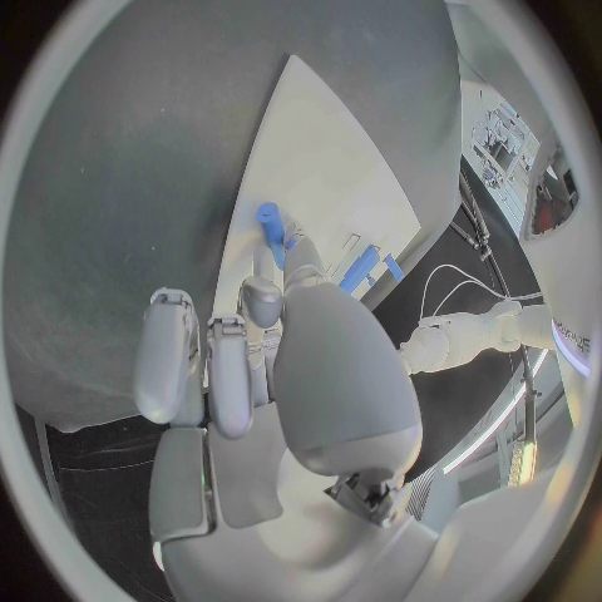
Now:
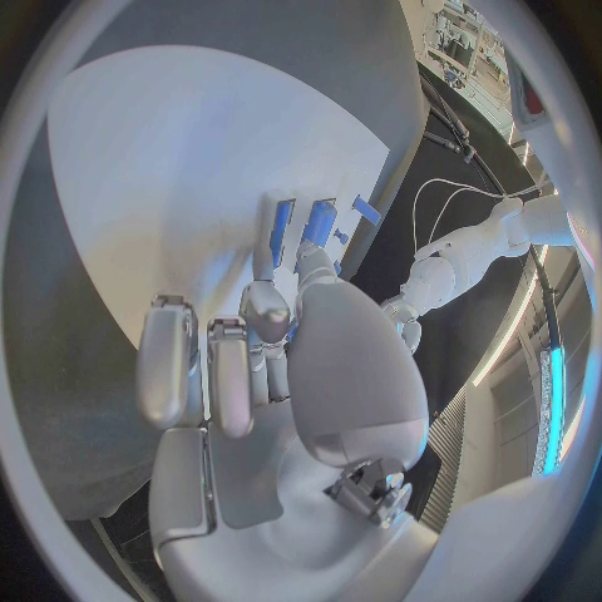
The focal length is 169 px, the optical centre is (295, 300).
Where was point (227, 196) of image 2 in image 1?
[330, 211]
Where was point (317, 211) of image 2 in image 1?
[368, 252]
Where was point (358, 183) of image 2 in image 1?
[392, 243]
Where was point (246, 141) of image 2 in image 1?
[353, 186]
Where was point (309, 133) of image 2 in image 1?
[381, 197]
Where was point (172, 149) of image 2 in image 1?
[325, 166]
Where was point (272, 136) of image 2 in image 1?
[365, 190]
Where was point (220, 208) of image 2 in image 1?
[324, 216]
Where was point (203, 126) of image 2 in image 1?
[342, 164]
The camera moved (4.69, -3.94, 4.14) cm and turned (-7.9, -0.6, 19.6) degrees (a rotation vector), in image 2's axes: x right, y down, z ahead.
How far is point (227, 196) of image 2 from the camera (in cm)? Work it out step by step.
In image 1: (330, 211)
Lens distortion: too large to triangulate
Depth: about 8.9 cm
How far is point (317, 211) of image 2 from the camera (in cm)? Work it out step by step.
In image 1: (368, 252)
Lens distortion: too large to triangulate
Depth: about 13.5 cm
